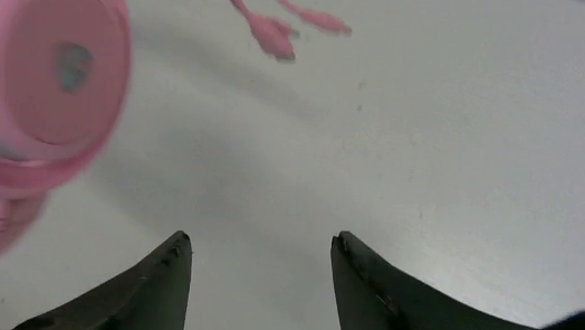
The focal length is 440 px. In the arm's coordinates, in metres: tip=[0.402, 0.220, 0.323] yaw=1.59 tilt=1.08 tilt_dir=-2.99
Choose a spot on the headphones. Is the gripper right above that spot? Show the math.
Headphones: pixel (17, 28)
Going straight down, the gripper lands at: (341, 259)
Error right in the picture ≈ -0.056 m
Error up in the picture ≈ 0.057 m
Picture right, in the arm's axes = (cos(yaw), sin(yaw)) = (cos(1.59), sin(1.59)) = (-0.019, 1.000)
Picture up, in the arm's axes = (-sin(yaw), cos(yaw)) = (-1.000, -0.019)
Move = error right × picture right + error up × picture up = -0.056 × (-0.019, 1.000) + 0.057 × (-1.000, -0.019) = (-0.056, -0.057) m
Goal = tip + move = (0.402, 0.220) + (-0.056, -0.057) = (0.346, 0.163) m
Length of the move = √((-0.056)² + (-0.057)²) = 0.080 m
Lined up (within 0.02 m)? 0.080 ≥ 0.02, so no
